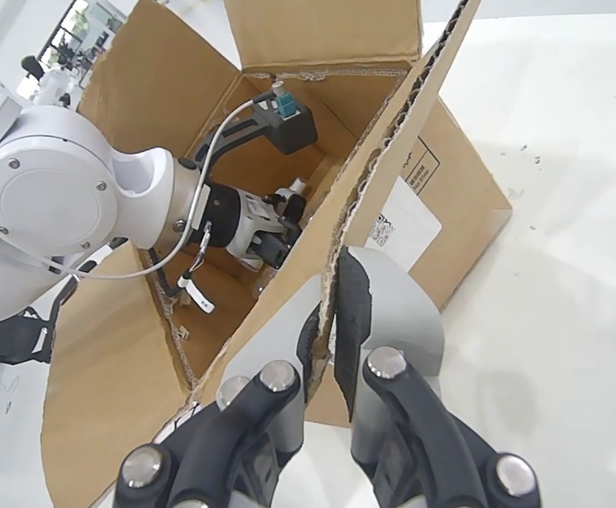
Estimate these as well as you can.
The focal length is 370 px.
Q1. How much distance separates the camera from the spot at x=319, y=153, in inches? A rough figure will do. Digits only.
A1. 17

Q2. Estimate the distance that separates the spot at x=485, y=341 and the spot at x=336, y=110. Give it in inches. A rough figure will do. Digits only.
A2. 10

Q3. Is the spot at x=370, y=428 located more distant from the camera compared to the spot at x=336, y=110?
A3. No.

Q4. The spot at x=437, y=502 and the spot at x=485, y=341: which of them is farther from the lens?
A4. spot at x=485, y=341

Q5. Which is further off, the spot at x=599, y=370 or the spot at x=157, y=247?
A5. spot at x=157, y=247

